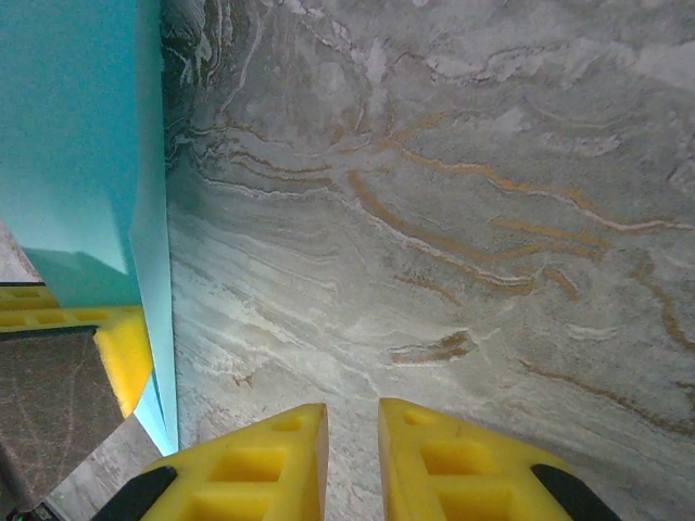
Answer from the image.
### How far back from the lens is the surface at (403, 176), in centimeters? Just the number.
10.2

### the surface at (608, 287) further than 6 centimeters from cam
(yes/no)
Yes

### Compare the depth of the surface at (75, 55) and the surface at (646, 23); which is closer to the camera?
surface at (646, 23)

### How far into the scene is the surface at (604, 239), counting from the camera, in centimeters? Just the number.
7.9

